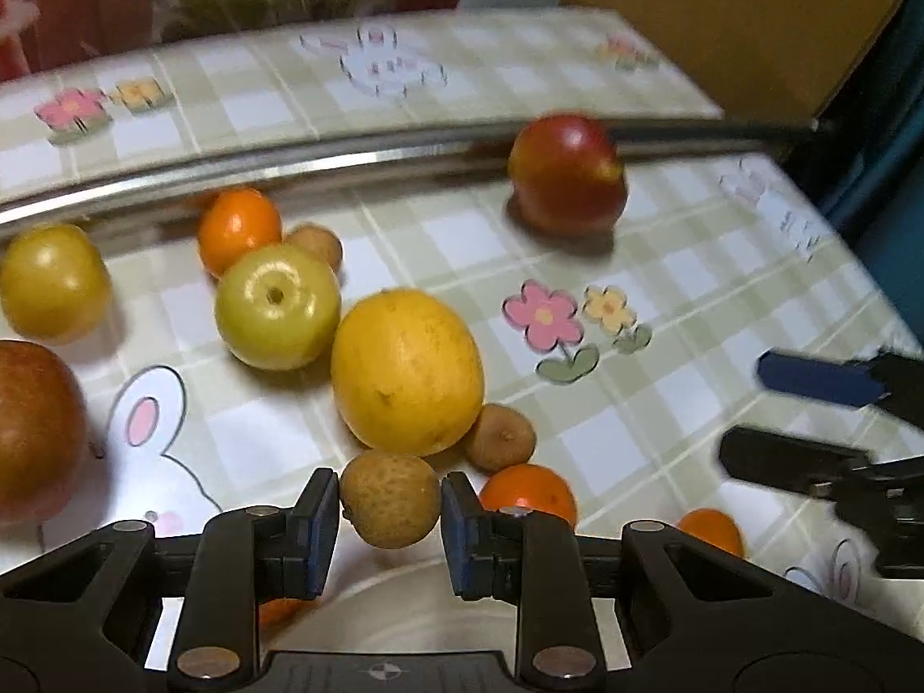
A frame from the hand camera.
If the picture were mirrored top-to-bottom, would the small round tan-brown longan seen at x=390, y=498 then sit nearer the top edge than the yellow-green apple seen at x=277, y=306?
yes
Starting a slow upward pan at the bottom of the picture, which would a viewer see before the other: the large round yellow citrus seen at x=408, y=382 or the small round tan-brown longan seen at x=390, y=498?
the small round tan-brown longan
